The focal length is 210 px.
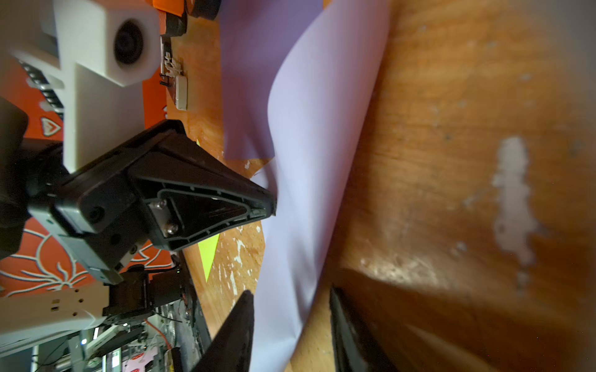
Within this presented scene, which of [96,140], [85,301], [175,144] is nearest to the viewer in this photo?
[96,140]

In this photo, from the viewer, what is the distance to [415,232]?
70 mm

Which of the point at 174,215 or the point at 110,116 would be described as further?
the point at 174,215

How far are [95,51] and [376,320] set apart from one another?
0.153 metres

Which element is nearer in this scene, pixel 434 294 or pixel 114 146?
pixel 434 294

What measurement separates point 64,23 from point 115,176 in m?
0.061

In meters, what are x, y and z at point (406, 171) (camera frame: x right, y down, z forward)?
(0.039, -0.003, 0.071)

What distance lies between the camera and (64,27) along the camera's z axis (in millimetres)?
83

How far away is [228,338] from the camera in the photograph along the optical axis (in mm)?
67

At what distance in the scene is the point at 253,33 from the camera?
0.507 feet

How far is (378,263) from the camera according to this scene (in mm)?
81

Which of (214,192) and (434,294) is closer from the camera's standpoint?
(434,294)

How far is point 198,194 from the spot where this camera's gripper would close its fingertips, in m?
0.077

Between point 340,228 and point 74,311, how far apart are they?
47.0 centimetres

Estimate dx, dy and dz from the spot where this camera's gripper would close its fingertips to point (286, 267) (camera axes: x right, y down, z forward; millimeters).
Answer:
(-3, -5, 25)

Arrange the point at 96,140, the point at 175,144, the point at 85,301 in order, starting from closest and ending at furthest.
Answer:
1. the point at 96,140
2. the point at 175,144
3. the point at 85,301

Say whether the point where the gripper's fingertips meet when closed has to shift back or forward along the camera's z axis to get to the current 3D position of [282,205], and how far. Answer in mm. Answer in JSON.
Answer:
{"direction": "forward", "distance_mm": 32}

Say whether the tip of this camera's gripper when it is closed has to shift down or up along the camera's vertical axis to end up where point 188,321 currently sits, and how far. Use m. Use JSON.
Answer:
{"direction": "down", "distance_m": 0.241}

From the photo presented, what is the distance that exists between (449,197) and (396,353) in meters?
0.058

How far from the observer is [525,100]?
4.8cm

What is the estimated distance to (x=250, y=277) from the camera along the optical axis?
18.3cm

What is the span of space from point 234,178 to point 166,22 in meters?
0.340

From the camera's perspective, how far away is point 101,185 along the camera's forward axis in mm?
102

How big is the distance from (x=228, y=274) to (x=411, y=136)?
0.227m

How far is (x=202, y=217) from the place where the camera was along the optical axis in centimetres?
14.6

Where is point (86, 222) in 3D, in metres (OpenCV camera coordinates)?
(-0.096, 0.018, 0.097)

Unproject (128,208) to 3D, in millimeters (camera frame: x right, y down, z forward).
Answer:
(-95, 15, 122)
